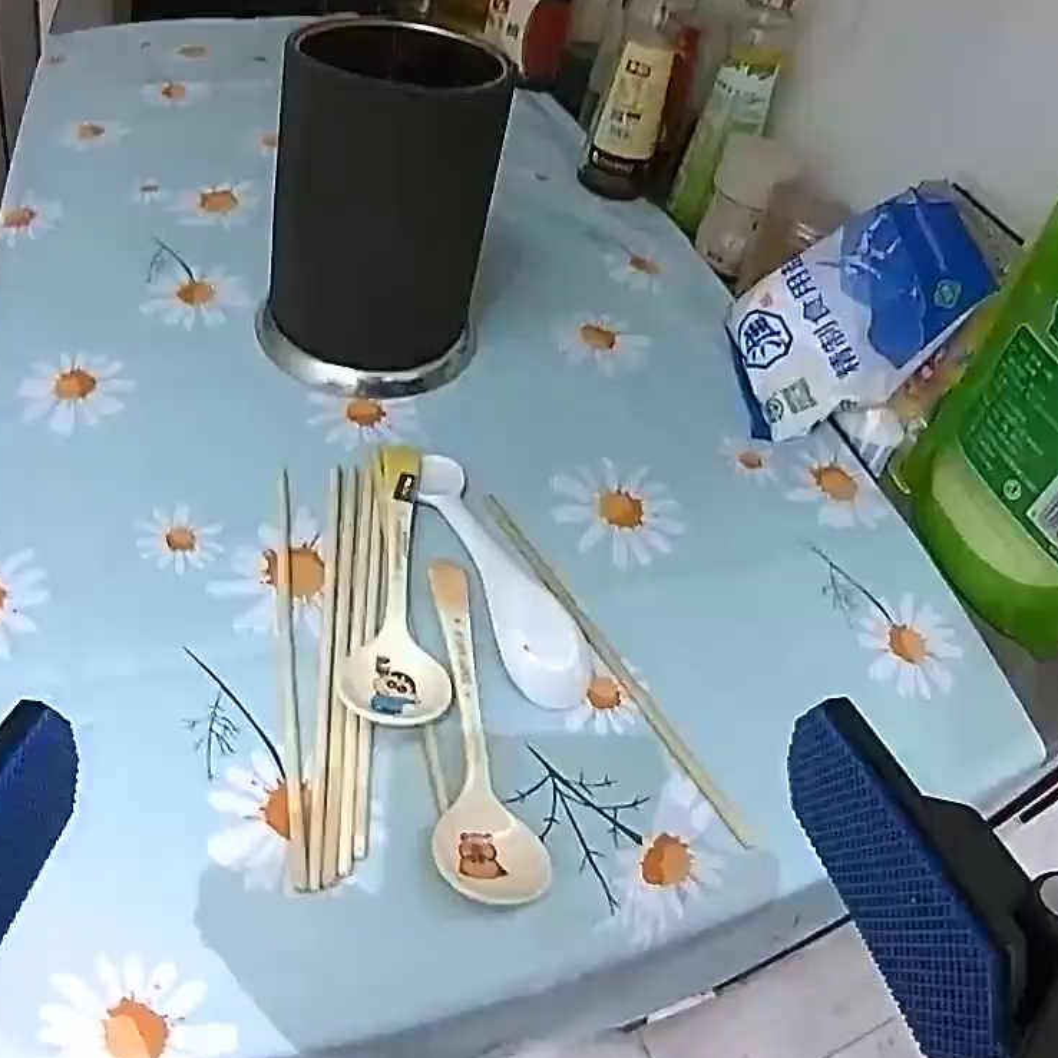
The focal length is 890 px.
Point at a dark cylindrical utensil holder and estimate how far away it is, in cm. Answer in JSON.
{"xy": [389, 202], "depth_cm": 37.7}
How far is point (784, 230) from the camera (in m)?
0.503
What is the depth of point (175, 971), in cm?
24.2
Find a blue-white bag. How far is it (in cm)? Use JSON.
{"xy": [862, 317], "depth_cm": 46.1}
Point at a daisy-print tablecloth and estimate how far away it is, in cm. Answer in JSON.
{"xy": [95, 511], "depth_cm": 36.7}
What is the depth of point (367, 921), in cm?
26.6
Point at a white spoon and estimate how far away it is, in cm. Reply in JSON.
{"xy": [518, 604], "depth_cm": 34.4}
